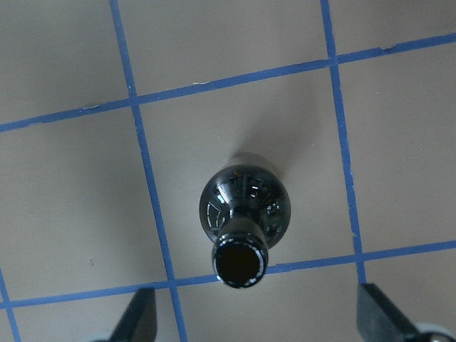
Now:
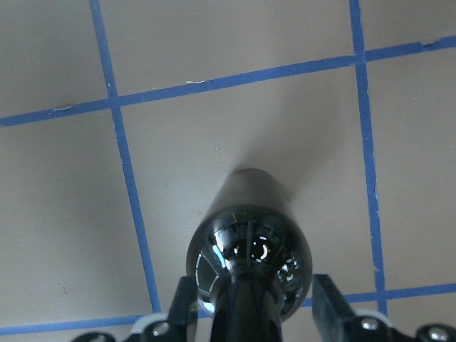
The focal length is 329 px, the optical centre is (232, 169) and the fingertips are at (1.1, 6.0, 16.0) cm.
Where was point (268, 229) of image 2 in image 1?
[259, 181]
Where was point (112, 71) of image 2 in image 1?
[132, 75]
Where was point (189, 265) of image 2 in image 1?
[202, 215]
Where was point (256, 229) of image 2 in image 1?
[249, 181]
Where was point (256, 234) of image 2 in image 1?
[249, 183]
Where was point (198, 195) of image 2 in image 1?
[204, 176]
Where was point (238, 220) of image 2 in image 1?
[235, 175]
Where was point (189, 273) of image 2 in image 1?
[203, 221]
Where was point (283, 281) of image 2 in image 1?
[269, 215]
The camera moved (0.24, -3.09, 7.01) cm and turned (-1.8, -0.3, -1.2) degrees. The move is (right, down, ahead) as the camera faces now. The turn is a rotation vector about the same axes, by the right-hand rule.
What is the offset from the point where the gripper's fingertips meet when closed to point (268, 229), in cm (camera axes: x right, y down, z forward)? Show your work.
Same point in image 1: (259, 181)
Lens distortion: small
Without the rotation = (259, 181) rotated by (1.8, 0.3, 1.2) degrees = (261, 171)
Disparity in y = 171 − 229 = -58 px
Pixels from centre = 171 − 169 = 2 px
Depth = (focal length × move down − pixels from centre × move ahead) ÷ disparity = (329 × (-3.09) − 2 × 7.01) ÷ (-58) = (-1016.61 − 14.02) ÷ (-58) = -1030.63 ÷ (-58) = 17.8 cm
Right of the camera = (x − centre x) × depth ÷ focal length = (268 − 232) × 17.8 ÷ 329 = 1.9 cm
Down from the camera = (y − centre y) × depth ÷ focal length = (229 − 169) × 17.8 ÷ 329 = 3.2 cm
Offset = (right, down, depth) − fingertips = (1.9, 3.2, 17.8) − (1.1, 6.0, 16.0) = (0.8, -2.8, 1.8) cm
Between the fingers? no
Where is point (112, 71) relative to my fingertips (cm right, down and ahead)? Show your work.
Same point in image 1: (132, 75)
Lens distortion: small
Without the rotation = (132, 75) rotated by (1.8, 0.3, 1.2) degrees = (135, 62)
Disparity in x = 135 − 112 = 23 px
Pixels from centre = 135 − 232 = -97 px
Depth = (focal length × move right − pixels from centre × move ahead) ÷ disparity = (329 × 0.24 − (-97) × 7.01) ÷ 23 = (78.96 − (-679.97)) ÷ 23 = 758.93 ÷ 23 = 33.0 cm
Right of the camera = (x − centre x) × depth ÷ focal length = (112 − 232) × 33.0 ÷ 329 = -12.0 cm
Down from the camera = (y − centre y) × depth ÷ focal length = (71 − 169) × 33.0 ÷ 329 = -9.8 cm
Offset = (right, down, depth) − fingertips = (-12.0, -9.8, 33.0) − (1.1, 6.0, 16.0) = (-13.1, -15.8, 17.0) cm
Between the fingers? no
